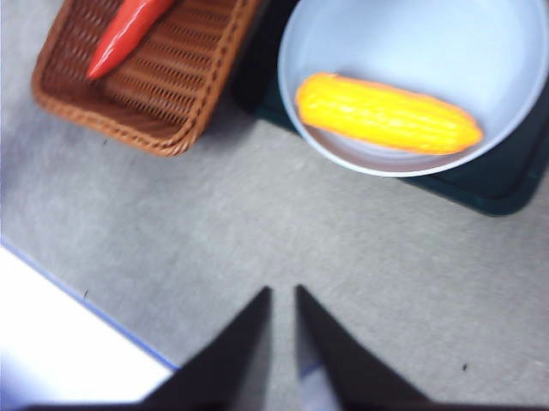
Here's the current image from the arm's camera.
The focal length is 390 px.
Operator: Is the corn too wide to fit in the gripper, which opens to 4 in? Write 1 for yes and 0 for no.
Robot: 0
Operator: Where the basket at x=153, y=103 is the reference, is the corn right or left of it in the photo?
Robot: right
